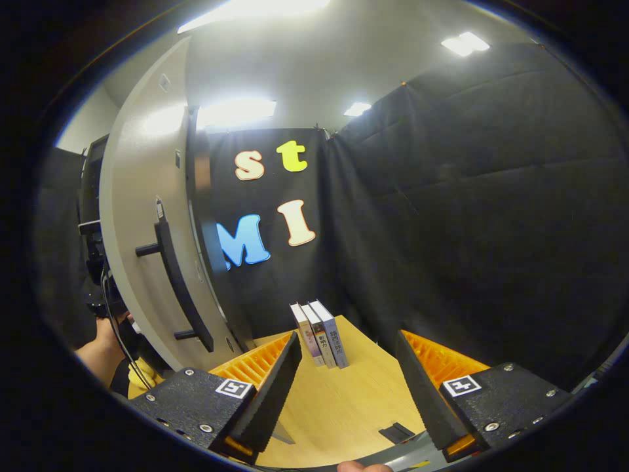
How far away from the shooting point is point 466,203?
1.843ft

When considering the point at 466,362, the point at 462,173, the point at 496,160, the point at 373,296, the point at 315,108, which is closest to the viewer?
the point at 466,362

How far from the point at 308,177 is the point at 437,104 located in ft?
3.003

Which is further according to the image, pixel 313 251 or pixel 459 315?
pixel 313 251

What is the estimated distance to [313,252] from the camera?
116.1cm

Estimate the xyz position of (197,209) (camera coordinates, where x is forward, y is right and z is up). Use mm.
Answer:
(427, -274, 70)

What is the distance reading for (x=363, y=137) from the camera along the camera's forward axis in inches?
39.87

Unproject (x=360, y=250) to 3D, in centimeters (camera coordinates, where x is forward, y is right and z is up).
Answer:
(109.0, 24.6, -8.9)

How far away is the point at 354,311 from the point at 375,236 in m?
0.503

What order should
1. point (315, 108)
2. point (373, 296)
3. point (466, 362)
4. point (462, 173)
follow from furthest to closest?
point (315, 108) → point (373, 296) → point (462, 173) → point (466, 362)

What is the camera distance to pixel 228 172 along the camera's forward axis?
1173mm

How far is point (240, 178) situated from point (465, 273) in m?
1.281

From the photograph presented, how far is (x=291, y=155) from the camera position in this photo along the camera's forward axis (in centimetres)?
132.9

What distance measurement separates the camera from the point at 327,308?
3.631 ft

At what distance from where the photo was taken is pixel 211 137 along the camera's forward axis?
1.222 m

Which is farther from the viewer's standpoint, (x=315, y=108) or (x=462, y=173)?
(x=315, y=108)

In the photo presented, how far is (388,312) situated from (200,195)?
1.003 m

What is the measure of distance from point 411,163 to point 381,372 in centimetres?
90.5

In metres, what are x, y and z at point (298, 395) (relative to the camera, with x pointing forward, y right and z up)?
(0.450, -0.076, -0.540)

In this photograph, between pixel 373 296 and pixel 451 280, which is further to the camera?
pixel 373 296

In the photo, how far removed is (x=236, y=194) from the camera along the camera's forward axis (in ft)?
3.738

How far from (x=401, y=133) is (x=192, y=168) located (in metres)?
0.837

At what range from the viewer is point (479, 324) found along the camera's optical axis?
524mm
